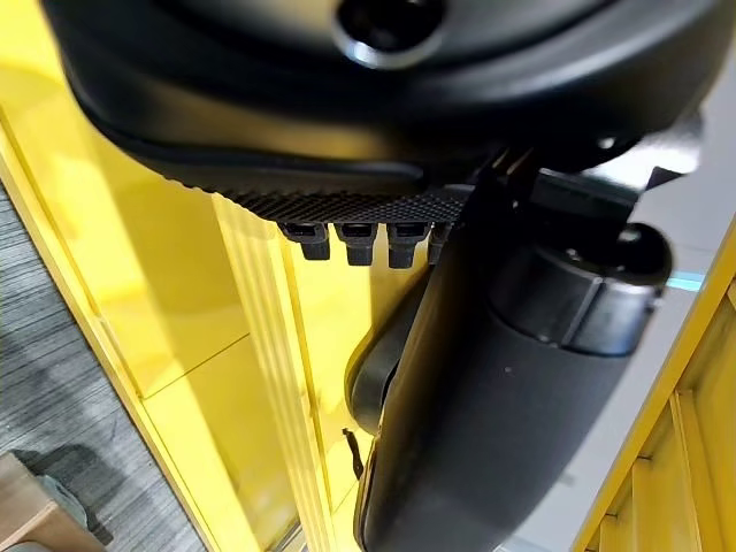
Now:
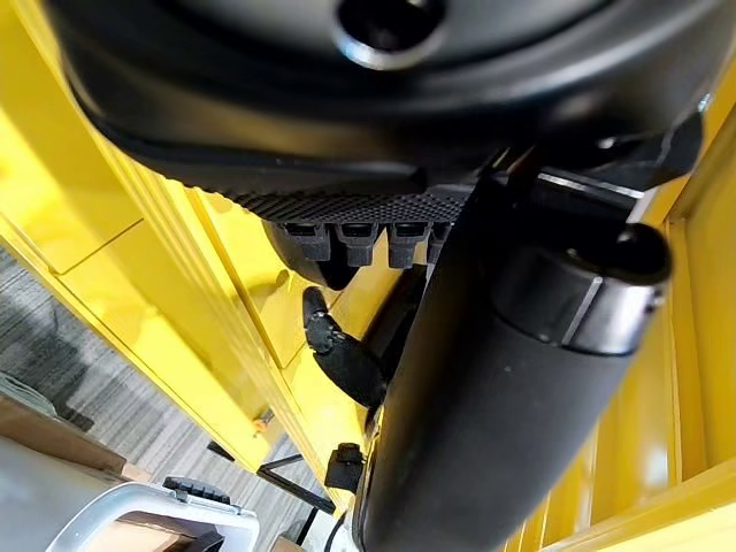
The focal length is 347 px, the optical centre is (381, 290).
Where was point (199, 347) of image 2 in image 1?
[235, 468]
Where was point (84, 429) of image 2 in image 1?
[103, 544]
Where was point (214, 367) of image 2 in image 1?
[244, 491]
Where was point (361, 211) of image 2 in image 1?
on the gripper
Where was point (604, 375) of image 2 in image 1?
on the gripper
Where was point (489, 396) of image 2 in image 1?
on the gripper
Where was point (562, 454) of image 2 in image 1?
on the gripper
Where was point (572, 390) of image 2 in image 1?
on the gripper
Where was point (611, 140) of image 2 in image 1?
on the gripper
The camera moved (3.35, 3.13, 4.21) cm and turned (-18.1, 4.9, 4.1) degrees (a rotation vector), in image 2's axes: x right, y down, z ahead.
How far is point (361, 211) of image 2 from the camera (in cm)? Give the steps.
In image 1: it moves with the camera, so can't triangulate
Depth by eye ≈ 9.3 cm
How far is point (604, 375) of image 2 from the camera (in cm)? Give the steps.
In image 1: it moves with the camera, so can't triangulate
Depth by eye ≈ 6.1 cm
